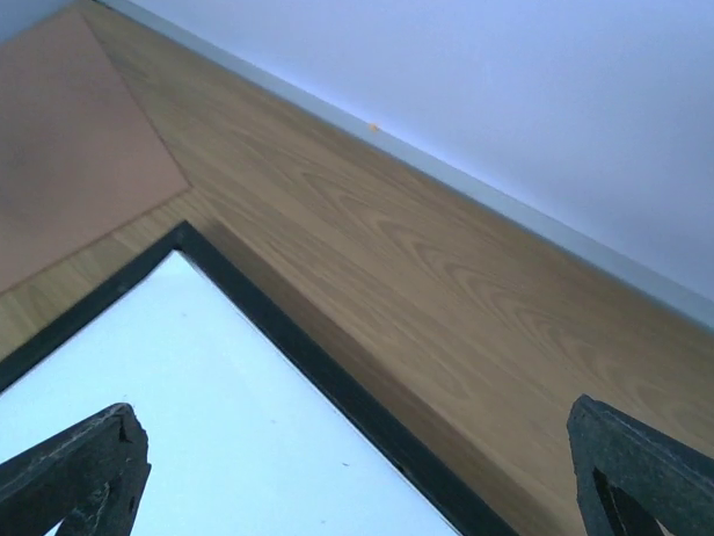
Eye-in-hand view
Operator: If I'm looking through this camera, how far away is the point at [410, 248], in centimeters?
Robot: 36.3
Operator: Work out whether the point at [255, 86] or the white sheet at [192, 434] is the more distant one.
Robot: point at [255, 86]
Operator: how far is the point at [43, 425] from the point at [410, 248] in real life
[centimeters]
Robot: 30.0
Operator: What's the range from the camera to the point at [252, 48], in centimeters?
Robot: 48.7
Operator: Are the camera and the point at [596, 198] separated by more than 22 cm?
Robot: yes
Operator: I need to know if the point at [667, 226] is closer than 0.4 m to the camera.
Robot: yes
